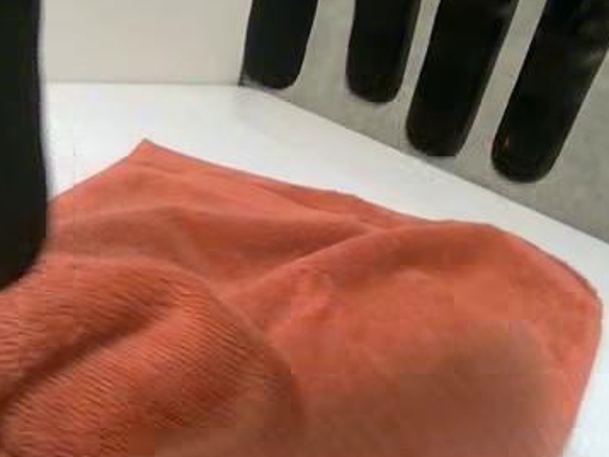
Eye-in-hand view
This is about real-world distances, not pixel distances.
Let me check the distance from point (150, 62) to point (73, 191). No need to be exact.
0.43 m.
Is distance camera to point (150, 62) smaller than 0.4 m? Yes or no?
No.
Tell me the distance from the viewpoint to point (198, 55). No need to be exact.
0.89 m.
Work out how far point (570, 167) is from the camera's viewpoint. No need to be exact.
0.68 m.
Tell me the distance between the camera and point (140, 199). No need to be exact.
0.45 m.
How far away does point (358, 129) sit from the point where this was shot? No need to be exact.
0.85 m.
How much is the distance from point (358, 129) to point (597, 228)? No need to be exact.
0.31 m.
